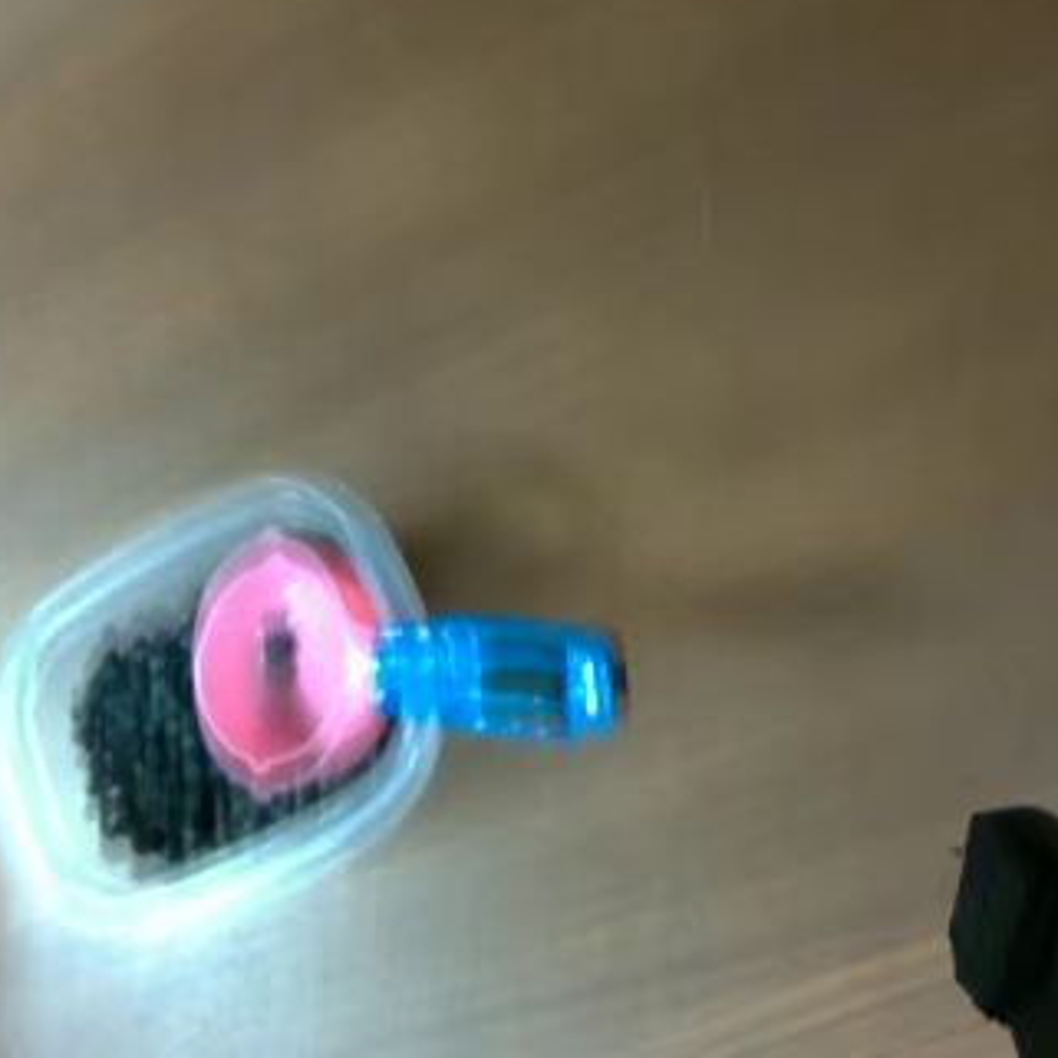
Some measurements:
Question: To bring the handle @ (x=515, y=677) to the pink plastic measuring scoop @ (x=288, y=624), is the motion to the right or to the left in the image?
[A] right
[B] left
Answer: [B]

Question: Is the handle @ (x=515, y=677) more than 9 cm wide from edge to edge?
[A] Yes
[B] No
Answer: [B]

